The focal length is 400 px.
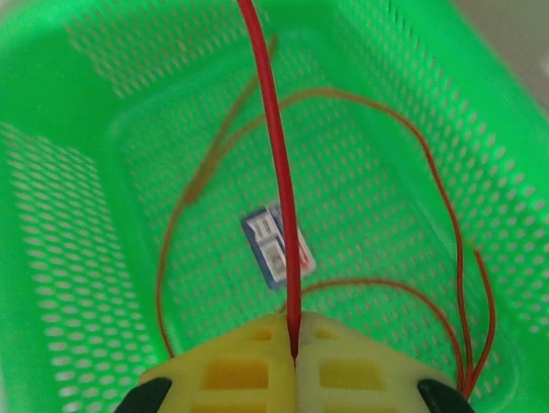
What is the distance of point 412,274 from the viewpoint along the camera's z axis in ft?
0.81

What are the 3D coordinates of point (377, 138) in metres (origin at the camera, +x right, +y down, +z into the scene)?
(0.071, -0.047, 0.269)

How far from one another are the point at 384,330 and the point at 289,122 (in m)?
0.15

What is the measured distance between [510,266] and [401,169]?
8.7 cm

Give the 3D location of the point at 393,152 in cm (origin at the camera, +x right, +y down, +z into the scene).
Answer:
(8.0, -3.6, 26.3)

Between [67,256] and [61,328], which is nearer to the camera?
[61,328]

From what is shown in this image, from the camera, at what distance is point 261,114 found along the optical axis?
296 mm

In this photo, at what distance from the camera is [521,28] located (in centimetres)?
29.1

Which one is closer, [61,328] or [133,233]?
[61,328]

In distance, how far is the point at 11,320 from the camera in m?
0.19

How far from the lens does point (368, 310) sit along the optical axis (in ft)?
0.81

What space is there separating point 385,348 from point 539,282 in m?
0.16

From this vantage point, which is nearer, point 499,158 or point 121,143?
point 499,158

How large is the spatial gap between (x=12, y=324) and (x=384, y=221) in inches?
8.25

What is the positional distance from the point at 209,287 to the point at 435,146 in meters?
0.17

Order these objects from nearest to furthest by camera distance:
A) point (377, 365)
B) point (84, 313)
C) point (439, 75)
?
point (377, 365) → point (439, 75) → point (84, 313)

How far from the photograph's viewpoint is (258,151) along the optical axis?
289 millimetres

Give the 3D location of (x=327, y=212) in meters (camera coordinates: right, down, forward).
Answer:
(0.036, 0.004, 0.267)

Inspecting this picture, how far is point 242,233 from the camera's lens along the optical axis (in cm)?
27.5

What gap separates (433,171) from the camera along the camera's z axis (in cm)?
23.7

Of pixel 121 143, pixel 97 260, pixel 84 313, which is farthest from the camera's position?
pixel 121 143

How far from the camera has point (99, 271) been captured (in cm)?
25.0

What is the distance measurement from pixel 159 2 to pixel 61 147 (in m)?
0.12
